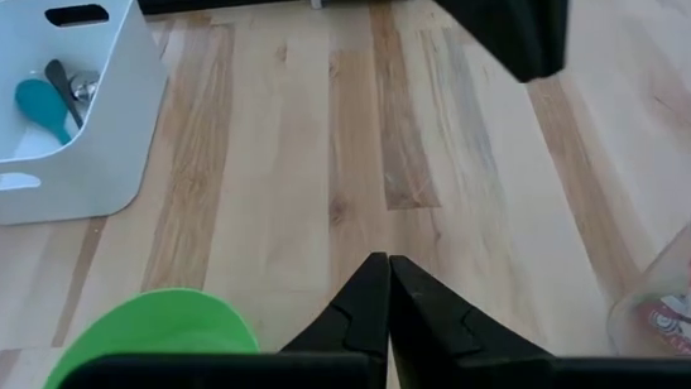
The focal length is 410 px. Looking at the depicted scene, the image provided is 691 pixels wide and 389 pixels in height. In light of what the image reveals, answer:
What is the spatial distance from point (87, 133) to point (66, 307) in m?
0.125

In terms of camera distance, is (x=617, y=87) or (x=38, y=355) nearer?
(x=38, y=355)

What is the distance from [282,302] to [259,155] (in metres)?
0.133

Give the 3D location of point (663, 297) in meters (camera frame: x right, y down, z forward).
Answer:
(0.181, 0.059, 0.228)

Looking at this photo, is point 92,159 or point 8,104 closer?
point 92,159

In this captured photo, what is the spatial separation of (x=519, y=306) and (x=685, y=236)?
0.354 ft

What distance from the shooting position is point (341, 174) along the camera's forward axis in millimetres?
331

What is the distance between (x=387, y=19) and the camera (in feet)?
1.444

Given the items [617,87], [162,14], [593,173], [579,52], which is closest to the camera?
[593,173]

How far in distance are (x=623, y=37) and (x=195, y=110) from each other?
415mm

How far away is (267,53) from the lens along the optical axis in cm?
42.8

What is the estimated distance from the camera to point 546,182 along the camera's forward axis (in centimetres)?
30.8

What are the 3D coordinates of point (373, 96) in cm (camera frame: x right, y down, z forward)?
(2.6, -8.9, 37.7)

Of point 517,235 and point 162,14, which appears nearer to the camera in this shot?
point 517,235

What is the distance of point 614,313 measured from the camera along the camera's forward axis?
0.247 metres

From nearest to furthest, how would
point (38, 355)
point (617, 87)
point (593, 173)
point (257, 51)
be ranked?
point (38, 355), point (593, 173), point (617, 87), point (257, 51)

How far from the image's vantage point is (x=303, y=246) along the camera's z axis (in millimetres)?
298

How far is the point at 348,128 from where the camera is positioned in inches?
14.11

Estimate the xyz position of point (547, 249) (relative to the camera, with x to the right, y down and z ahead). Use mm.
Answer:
(138, 38, 278)

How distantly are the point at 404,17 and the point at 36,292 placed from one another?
41.4 centimetres

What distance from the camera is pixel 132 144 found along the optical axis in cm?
32.7

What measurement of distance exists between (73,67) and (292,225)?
0.291 metres

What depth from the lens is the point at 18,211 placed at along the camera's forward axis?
0.991 ft
